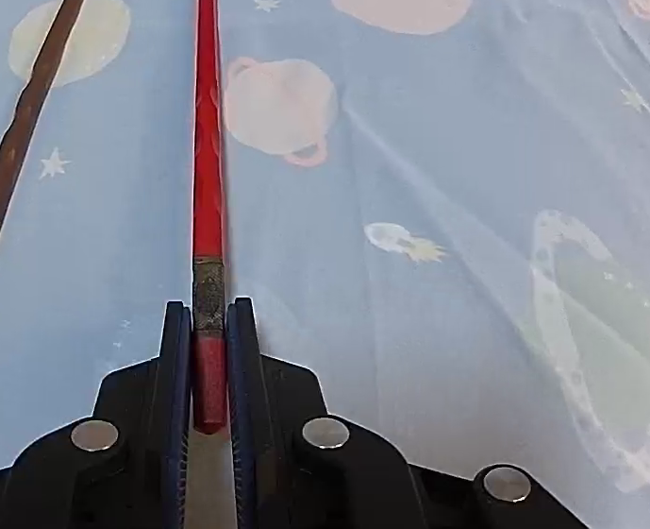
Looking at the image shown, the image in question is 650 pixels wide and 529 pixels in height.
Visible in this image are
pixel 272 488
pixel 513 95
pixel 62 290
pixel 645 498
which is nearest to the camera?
pixel 272 488

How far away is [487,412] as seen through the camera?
0.425 feet

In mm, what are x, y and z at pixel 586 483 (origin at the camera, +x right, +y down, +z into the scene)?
(62, 52, 121)

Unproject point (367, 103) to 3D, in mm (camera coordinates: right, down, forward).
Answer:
(13, -47, 168)

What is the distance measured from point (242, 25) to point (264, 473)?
0.153 m

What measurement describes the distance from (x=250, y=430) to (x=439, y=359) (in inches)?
2.42

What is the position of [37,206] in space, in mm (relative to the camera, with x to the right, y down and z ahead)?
(-83, -15, 155)

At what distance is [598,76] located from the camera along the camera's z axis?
0.172m

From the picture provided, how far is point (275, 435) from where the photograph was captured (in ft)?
0.285

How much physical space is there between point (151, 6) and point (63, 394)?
14.0 cm

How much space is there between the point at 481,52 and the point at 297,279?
9.6cm

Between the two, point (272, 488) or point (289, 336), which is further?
point (289, 336)

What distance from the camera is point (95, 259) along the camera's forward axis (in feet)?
0.485

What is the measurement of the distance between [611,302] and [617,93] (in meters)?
0.073

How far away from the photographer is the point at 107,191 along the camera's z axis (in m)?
0.157

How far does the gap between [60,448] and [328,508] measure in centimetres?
3.8

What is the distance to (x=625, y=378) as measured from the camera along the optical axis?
0.430 feet

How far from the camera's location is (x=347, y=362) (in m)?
0.136

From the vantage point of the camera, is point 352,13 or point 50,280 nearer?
point 50,280

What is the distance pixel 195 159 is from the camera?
0.153m

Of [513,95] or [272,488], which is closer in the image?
[272,488]

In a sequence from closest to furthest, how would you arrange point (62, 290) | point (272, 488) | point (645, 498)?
point (272, 488) → point (645, 498) → point (62, 290)

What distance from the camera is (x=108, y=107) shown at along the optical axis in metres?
0.170
